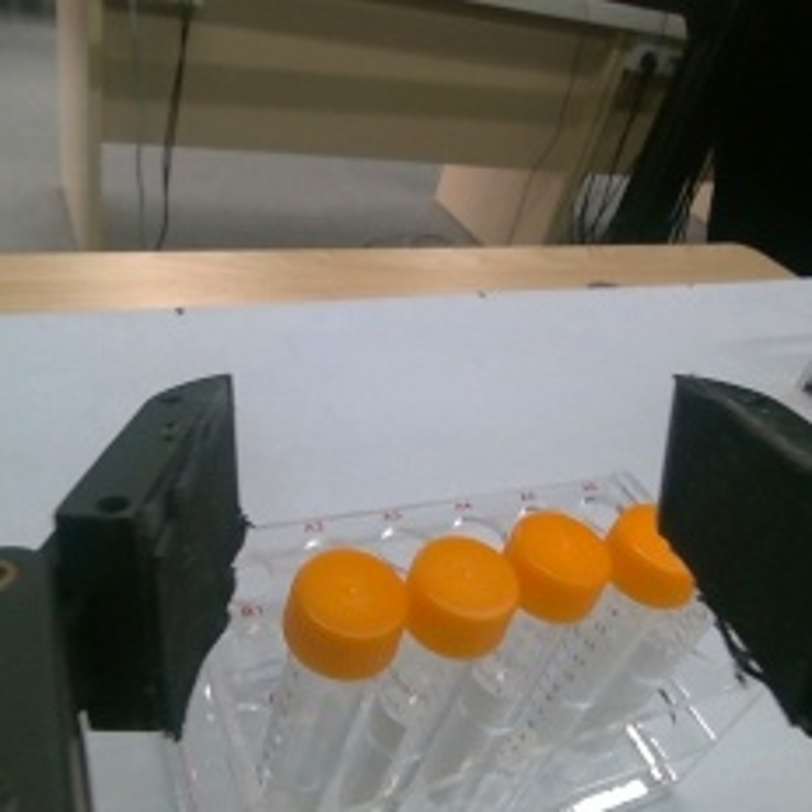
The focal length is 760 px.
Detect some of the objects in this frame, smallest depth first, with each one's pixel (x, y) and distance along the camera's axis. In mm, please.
1. orange capped tube: [561, 565], 147 mm
2. orange capped tube: [649, 579], 157 mm
3. orange capped tube: [659, 586], 157 mm

